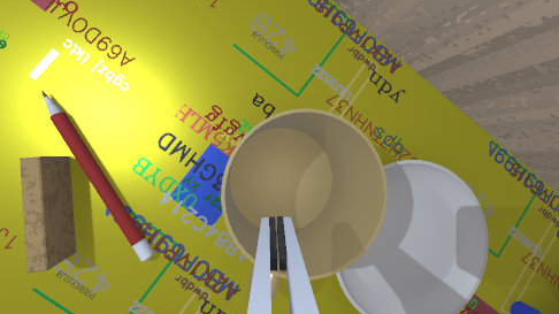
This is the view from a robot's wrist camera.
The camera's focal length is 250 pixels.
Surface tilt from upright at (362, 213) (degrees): 1
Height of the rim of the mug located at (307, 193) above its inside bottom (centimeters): 7.3
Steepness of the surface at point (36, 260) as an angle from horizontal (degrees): 0
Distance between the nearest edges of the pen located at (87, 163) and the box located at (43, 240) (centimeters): 0.5
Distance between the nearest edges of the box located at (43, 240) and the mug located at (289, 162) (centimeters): 11.6
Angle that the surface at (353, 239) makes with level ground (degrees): 89
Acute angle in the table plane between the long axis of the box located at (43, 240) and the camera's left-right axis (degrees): 85
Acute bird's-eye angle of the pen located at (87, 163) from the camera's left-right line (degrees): 59
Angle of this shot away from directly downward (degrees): 10
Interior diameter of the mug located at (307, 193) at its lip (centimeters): 8.9
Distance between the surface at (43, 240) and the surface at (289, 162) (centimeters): 17.5
